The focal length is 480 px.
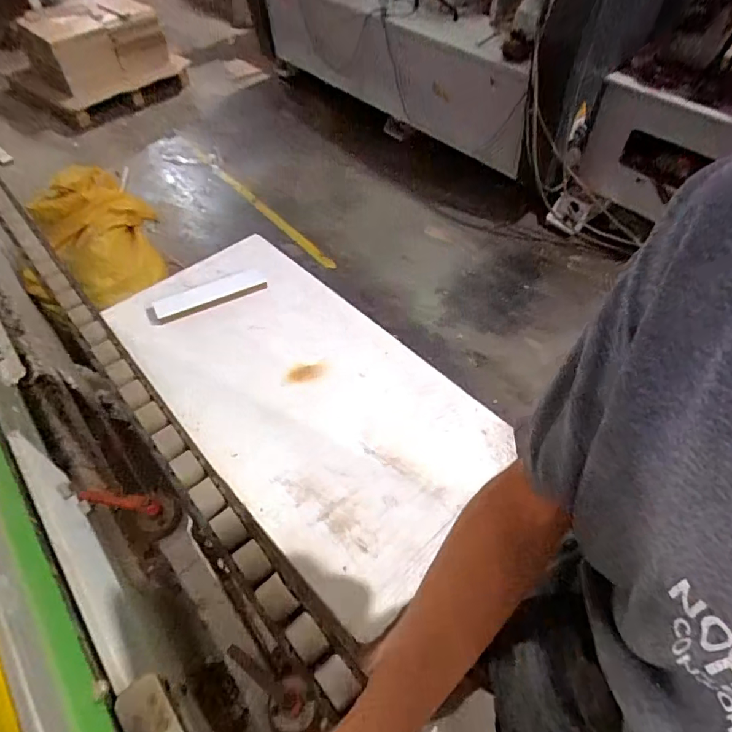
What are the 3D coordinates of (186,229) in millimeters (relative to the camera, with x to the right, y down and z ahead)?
(-857, -652, 2318)

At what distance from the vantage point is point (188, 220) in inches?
91.56

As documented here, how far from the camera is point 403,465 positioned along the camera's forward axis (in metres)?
0.658

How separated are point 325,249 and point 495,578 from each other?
228.4 cm

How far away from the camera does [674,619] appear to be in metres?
0.243

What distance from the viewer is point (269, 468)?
0.646 metres

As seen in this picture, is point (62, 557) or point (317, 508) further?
point (317, 508)

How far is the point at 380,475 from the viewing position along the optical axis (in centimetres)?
64.5

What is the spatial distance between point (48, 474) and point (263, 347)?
0.344 m

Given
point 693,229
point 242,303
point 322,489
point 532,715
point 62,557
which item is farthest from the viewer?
point 242,303

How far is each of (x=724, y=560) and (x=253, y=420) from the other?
58.8cm

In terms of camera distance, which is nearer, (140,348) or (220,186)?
(140,348)

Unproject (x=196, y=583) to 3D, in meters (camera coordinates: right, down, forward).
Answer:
(-0.209, 0.268, 0.592)

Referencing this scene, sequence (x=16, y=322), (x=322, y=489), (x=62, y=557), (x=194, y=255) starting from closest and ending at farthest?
(x=62, y=557) < (x=322, y=489) < (x=16, y=322) < (x=194, y=255)

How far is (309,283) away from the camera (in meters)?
0.844

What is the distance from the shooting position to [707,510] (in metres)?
0.211

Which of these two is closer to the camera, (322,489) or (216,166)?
(322,489)

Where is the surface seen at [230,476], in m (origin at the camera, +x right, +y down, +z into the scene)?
(-0.179, 0.145, 0.634)

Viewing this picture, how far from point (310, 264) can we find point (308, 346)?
68.04 inches

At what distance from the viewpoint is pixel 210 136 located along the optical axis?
258.3cm

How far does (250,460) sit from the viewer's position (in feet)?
2.140

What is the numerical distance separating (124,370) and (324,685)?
397 mm

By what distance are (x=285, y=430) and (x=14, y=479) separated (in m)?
0.317
